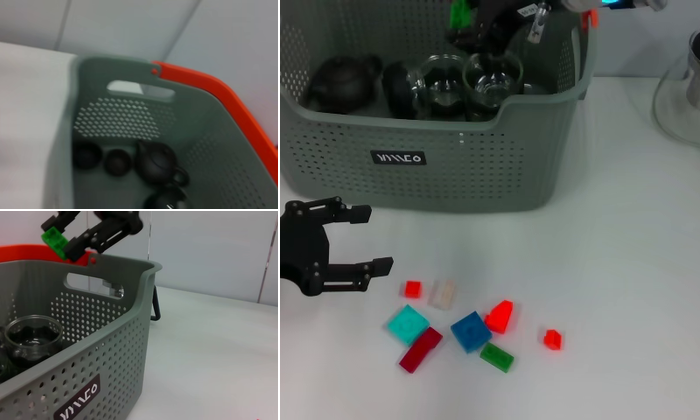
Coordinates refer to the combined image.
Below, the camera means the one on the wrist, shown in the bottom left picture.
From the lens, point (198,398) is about 39 centimeters away.
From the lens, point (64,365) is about 20 centimeters away.
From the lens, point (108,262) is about 39 centimeters away.
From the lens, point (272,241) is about 78 centimeters away.
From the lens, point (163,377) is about 44 centimeters away.
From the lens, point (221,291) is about 89 centimeters away.
